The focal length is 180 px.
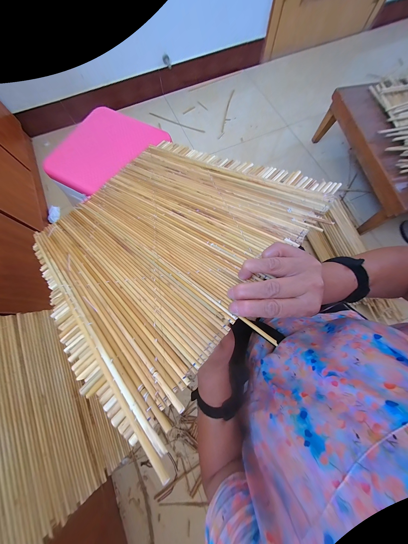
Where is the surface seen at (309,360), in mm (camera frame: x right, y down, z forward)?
(155, 130, 261)

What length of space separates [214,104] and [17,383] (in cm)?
154.4

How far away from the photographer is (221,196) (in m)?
0.305

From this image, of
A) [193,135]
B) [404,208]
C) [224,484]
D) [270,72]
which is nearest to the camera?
[224,484]

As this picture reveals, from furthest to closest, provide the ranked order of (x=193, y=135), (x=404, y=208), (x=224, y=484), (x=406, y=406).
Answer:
1. (x=193, y=135)
2. (x=404, y=208)
3. (x=224, y=484)
4. (x=406, y=406)

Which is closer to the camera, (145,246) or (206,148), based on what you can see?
(145,246)

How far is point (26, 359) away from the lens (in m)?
0.433

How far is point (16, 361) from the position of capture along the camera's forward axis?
0.415 metres

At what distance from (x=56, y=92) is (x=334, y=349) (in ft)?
5.470

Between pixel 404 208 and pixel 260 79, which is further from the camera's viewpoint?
pixel 260 79

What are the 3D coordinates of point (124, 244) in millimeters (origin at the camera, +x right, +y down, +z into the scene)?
(-131, -44, 291)

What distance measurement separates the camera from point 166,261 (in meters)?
0.249

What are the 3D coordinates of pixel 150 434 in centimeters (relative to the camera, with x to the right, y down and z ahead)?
(-4.3, 12.9, 14.1)

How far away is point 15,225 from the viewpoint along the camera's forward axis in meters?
0.649

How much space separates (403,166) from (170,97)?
1.313 metres

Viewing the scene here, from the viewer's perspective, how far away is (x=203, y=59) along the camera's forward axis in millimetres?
1173

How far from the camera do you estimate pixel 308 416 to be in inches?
8.29

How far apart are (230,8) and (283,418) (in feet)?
6.094

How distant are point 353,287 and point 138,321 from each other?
0.283 m

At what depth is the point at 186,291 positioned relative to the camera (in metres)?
0.214

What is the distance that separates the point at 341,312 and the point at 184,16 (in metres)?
1.749

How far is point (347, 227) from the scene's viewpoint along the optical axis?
0.790 m
